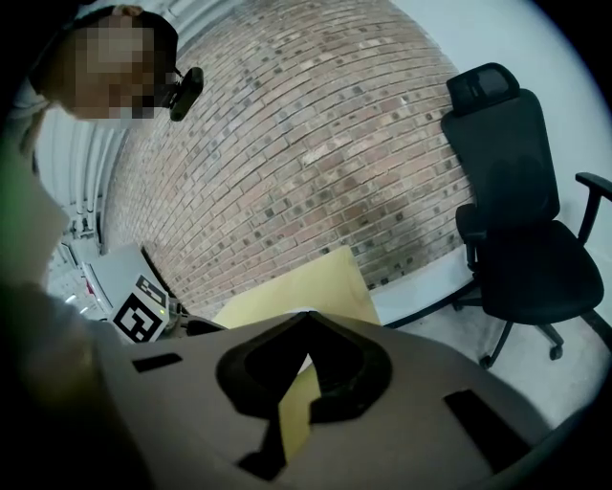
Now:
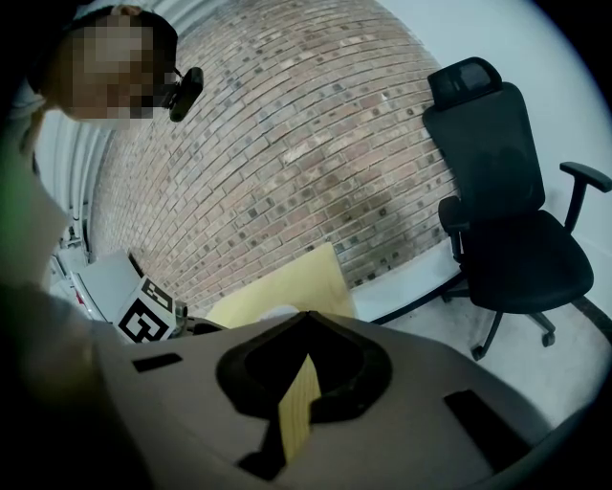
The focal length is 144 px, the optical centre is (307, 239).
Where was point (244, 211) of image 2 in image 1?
[261, 210]
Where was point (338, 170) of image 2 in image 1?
[357, 173]
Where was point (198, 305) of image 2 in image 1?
[208, 301]
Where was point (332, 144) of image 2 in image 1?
[351, 146]
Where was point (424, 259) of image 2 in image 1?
[437, 266]
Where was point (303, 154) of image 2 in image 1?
[322, 156]
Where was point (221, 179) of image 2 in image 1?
[239, 178]
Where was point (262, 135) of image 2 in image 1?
[281, 135]
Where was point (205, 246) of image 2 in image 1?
[219, 243]
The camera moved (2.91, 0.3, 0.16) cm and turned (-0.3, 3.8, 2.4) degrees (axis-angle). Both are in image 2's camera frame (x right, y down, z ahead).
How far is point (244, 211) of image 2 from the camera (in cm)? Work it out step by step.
In image 1: (261, 210)
Lens distortion: small
Corrected for the turn = (261, 210) rotated by (0.3, -3.8, -2.4) degrees = (249, 211)
Disparity in x = 249 - 244 = 5 px, too small to triangulate
Estimated depth ≈ 65.9 cm
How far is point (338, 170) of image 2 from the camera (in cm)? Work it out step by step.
In image 1: (357, 173)
Lens distortion: small
Corrected for the turn = (357, 173) rotated by (0.3, -3.8, -2.4) degrees = (344, 172)
Disparity in x = 344 - 338 = 6 px, too small to triangulate
Estimated depth ≈ 57.3 cm
